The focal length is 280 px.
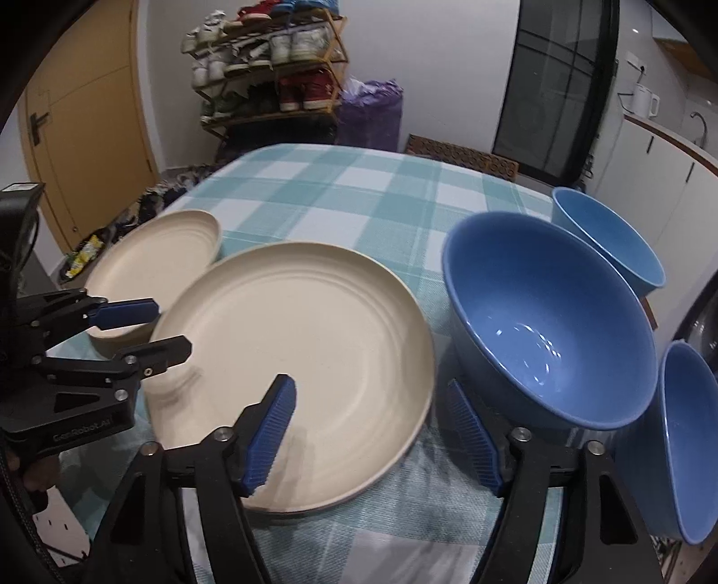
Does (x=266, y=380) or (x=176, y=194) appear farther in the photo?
(x=176, y=194)

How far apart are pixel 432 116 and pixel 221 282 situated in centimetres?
113.3

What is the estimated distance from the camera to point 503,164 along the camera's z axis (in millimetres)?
957

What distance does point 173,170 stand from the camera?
1.44 metres

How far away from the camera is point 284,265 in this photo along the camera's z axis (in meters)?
0.23

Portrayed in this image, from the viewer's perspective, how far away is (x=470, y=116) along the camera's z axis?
2.874 ft

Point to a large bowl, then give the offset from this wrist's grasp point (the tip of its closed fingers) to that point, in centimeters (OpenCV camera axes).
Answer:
(548, 315), offset (14.9, -3.3, 7.0)

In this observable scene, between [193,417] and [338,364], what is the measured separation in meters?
0.11

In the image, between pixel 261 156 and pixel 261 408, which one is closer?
pixel 261 408

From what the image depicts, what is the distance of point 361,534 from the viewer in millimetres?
119

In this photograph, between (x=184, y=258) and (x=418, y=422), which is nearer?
(x=418, y=422)

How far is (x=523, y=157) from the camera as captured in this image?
1.45 metres

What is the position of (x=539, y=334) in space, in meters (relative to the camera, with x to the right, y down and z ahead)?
(0.140, 0.020, 0.199)

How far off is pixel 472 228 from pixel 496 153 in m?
1.83

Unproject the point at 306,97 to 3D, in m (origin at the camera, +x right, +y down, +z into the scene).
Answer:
(-0.239, -0.782, 0.765)

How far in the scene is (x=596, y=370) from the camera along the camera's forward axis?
0.15m

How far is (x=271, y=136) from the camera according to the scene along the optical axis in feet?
3.32

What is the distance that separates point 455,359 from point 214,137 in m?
1.80
